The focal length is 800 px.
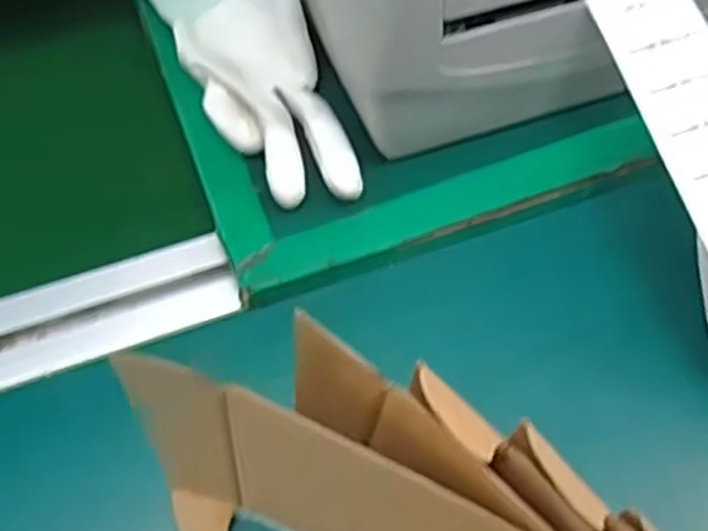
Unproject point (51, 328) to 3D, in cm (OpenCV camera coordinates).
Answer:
(-13.0, 2.7, 34.5)

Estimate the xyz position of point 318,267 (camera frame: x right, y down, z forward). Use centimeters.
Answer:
(-1.5, 0.1, 33.1)

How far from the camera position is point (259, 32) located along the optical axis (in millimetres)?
372

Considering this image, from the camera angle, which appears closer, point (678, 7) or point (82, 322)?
point (678, 7)

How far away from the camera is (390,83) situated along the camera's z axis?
304 mm

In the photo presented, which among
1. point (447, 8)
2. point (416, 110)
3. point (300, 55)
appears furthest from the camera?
point (300, 55)

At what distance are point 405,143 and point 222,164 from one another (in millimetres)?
82

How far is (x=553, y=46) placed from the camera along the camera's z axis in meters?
0.326

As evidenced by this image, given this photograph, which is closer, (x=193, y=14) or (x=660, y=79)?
(x=660, y=79)

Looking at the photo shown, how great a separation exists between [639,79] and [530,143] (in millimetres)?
66

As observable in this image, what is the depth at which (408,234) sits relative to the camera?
0.343 m

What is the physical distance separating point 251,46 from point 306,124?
2.16 inches

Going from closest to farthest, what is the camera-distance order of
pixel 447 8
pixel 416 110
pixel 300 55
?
pixel 447 8
pixel 416 110
pixel 300 55

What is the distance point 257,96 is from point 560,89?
134mm

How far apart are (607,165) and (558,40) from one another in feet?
0.200

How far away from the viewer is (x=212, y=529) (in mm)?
287

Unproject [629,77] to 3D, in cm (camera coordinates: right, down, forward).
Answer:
(10.5, -7.2, 29.9)

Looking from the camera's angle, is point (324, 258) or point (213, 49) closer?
point (324, 258)

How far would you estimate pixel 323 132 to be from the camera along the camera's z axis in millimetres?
344

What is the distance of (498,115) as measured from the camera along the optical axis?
0.351 metres

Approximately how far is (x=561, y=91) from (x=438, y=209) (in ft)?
0.249

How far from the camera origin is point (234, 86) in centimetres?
34.6

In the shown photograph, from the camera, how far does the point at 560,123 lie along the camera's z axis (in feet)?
1.162
